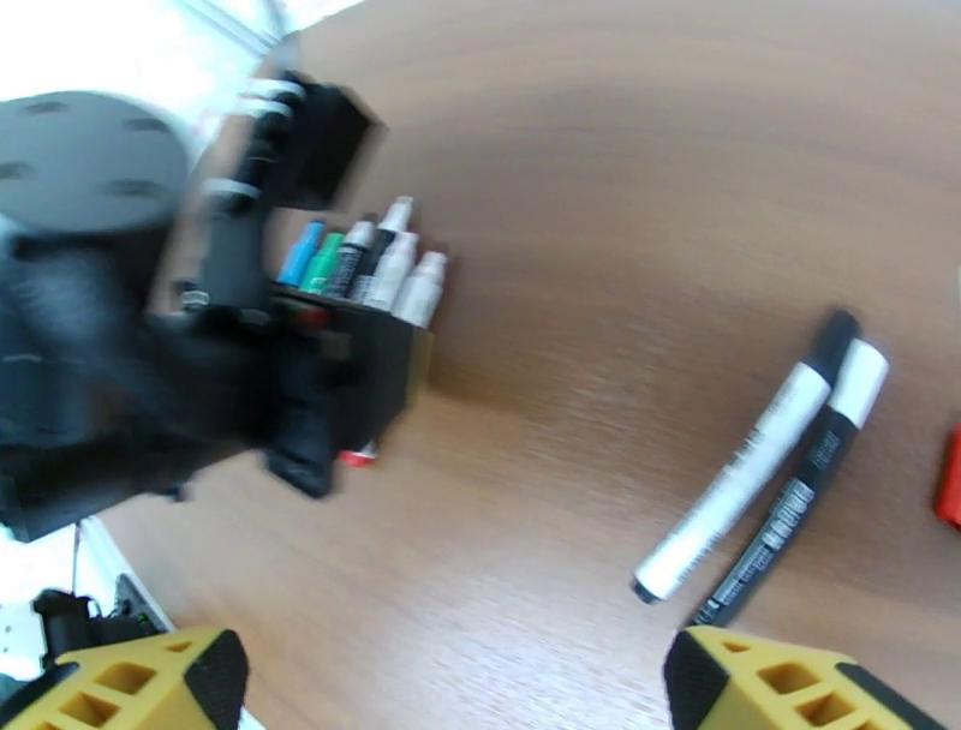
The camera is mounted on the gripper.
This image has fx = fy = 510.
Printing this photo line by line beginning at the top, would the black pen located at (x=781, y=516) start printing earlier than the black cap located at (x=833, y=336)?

no

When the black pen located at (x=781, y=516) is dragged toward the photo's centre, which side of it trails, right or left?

right

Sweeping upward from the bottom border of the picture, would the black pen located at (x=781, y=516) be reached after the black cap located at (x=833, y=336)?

no

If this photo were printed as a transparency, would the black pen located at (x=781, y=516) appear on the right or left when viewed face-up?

right

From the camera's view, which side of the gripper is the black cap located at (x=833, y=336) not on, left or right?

left

